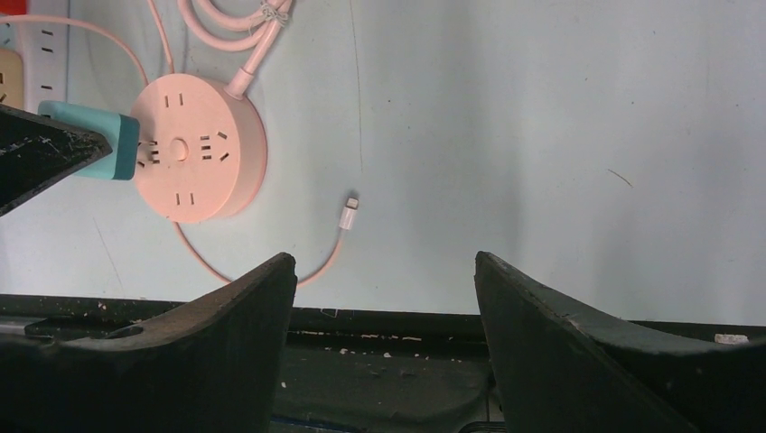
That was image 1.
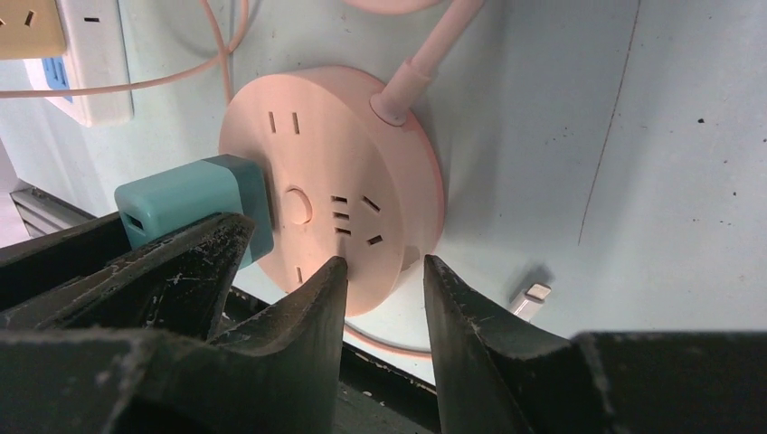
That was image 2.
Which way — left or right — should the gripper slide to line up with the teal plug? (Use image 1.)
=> left
